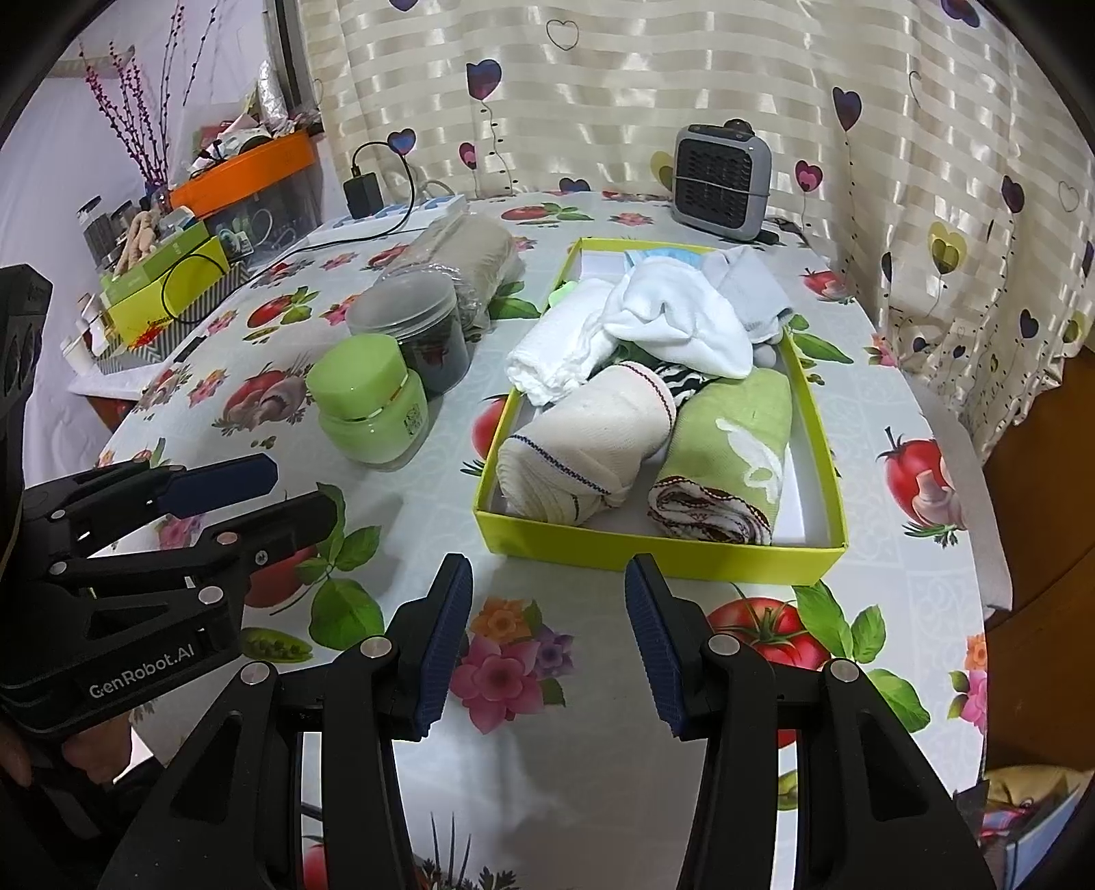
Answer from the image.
### For the green rolled towel at x=732, y=451 and the white folded cloth, which is farther from the camera?
The white folded cloth.

### For a 1 inch opening, is the cream rolled towel at x=582, y=446 narrow enough? Yes or no?
No.

### Out of the orange bin and the grey heater, which is closer in?
The grey heater.

### At what distance from the camera does the cream rolled towel at x=582, y=446 appear? Round it.
6 inches.

### Please estimate the real-world length of the cream rolled towel at x=582, y=446, taking its longest visible dimension. Round it.
3 inches.

